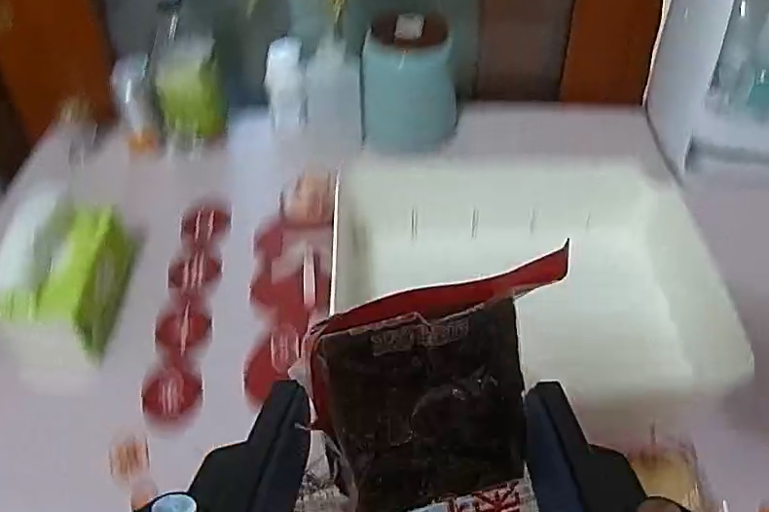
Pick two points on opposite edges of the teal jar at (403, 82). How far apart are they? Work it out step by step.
True span ≈ 10.0 cm
Opposite edges: (362, 83), (452, 81)
Span in the image = √((452 - 362)² + (83 - 81)²) = 90 px
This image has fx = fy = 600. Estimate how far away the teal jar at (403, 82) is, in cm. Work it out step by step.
Distance from the camera = focal length · true span / span in the image = 600 · 10.0 / 90 = 66.7 cm
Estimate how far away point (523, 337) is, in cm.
51.6
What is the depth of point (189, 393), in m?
0.469
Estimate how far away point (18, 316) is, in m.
0.441
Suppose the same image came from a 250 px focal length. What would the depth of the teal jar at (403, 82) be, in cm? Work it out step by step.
Distance from the camera = focal length · true span / span in the image = 250 · 10.0 / 90 = 27.8 cm
